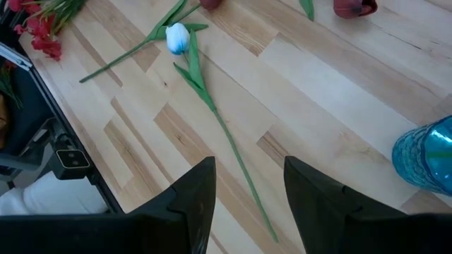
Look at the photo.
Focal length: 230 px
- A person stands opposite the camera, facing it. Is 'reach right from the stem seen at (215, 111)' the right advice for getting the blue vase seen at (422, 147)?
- no
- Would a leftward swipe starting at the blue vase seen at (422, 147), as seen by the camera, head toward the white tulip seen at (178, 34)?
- yes
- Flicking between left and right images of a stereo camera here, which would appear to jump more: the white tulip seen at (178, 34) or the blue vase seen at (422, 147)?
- the blue vase
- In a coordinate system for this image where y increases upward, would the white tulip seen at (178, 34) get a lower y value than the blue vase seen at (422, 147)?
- no
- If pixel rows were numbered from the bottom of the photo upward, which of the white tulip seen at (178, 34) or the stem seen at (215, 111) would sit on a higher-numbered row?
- the white tulip
